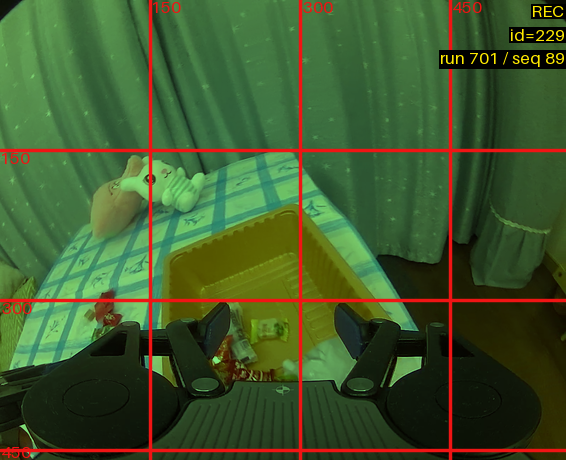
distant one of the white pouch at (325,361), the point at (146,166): The point at (146,166).
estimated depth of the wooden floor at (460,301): 39.4 in.
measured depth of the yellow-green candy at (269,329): 11.3 in.
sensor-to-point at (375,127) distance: 34.2 in.
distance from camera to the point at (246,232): 14.7 in.
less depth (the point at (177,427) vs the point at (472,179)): The point at (177,427).
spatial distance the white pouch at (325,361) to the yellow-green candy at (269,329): 4.5 in.
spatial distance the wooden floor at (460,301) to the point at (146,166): 51.2 in.
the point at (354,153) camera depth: 33.9 in.
